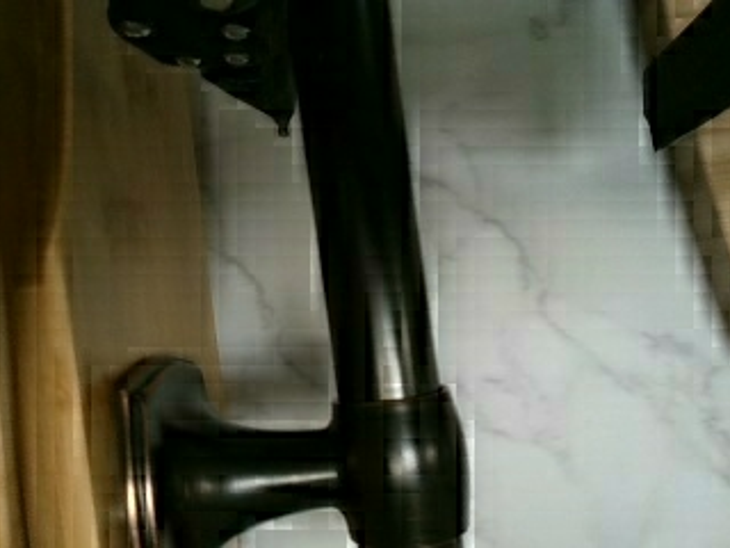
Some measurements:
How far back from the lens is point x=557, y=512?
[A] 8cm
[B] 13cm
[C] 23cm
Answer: [C]
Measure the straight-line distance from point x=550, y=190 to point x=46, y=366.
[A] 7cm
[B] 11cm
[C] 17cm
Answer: [C]
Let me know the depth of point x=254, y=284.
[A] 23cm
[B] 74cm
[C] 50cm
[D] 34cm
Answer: [A]
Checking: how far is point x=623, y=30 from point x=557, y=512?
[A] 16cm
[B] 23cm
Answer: [A]
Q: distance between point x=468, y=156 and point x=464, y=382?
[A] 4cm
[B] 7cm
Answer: [B]
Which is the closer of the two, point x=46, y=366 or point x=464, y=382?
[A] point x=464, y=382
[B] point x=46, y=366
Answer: [B]
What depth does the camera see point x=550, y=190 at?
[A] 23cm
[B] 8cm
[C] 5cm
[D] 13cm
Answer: [A]
